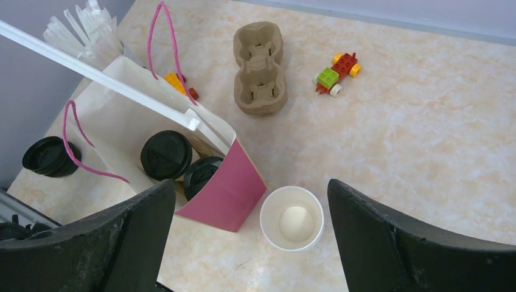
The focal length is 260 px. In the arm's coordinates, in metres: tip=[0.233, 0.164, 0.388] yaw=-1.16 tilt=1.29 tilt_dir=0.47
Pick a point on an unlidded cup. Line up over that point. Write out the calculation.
Unlidded cup: at (291, 212)
Going straight down, the gripper lands at: (291, 237)
Gap right in the image ≈ 0.002 m
Gap up in the image ≈ 0.042 m
Image right, in the arm's axes = (cos(yaw), sin(yaw)) = (cos(-1.16), sin(-1.16)) = (0.399, -0.917)
Image up, in the arm's axes = (-sin(yaw), cos(yaw)) = (0.917, 0.399)
Move = gap right × image right + gap up × image up = 0.002 × (0.399, -0.917) + 0.042 × (0.917, 0.399) = (0.039, 0.015) m
Target = tip + move = (0.233, 0.164) + (0.039, 0.015) = (0.272, 0.179) m
Length of the move = √(0.039² + 0.015²) = 0.042 m
Lined up before moving (within 0.02 m)? 0.042 ≥ 0.02, so no
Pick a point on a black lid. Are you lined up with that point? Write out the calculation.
Black lid: at (165, 156)
Going straight down, the gripper lands at: (291, 237)
Gap right in the image ≈ -0.196 m
Gap up in the image ≈ 0.123 m
Image right, in the arm's axes = (cos(yaw), sin(yaw)) = (cos(-1.16), sin(-1.16)) = (0.399, -0.917)
Image up, in the arm's axes = (-sin(yaw), cos(yaw)) = (0.917, 0.399)
Move = gap right × image right + gap up × image up = -0.196 × (0.399, -0.917) + 0.123 × (0.917, 0.399) = (0.035, 0.229) m
Target = tip + move = (0.233, 0.164) + (0.035, 0.229) = (0.268, 0.393) m
Length of the move = √(0.035² + 0.229²) = 0.232 m
Lined up (within 0.02 m)? 0.232 ≥ 0.02, so no
